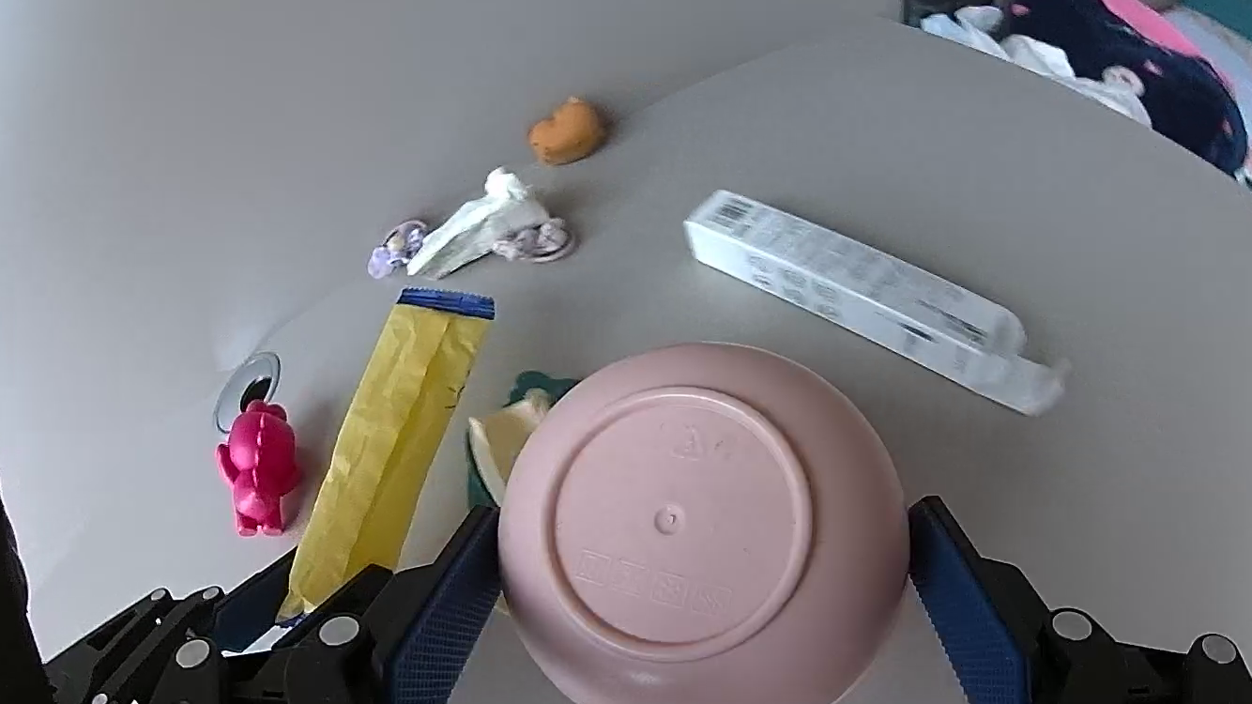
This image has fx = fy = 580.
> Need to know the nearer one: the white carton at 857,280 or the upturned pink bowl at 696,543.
the upturned pink bowl
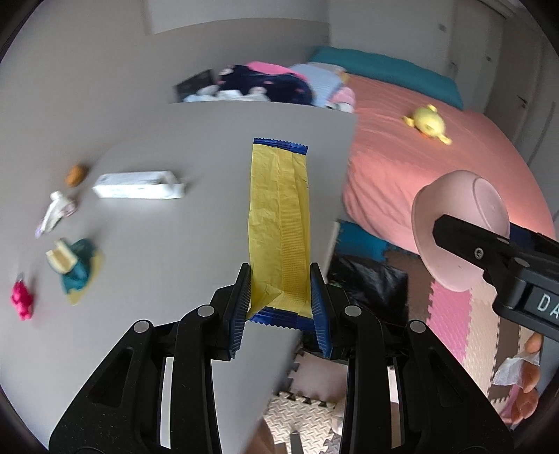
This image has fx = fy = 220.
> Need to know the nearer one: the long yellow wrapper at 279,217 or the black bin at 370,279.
the long yellow wrapper
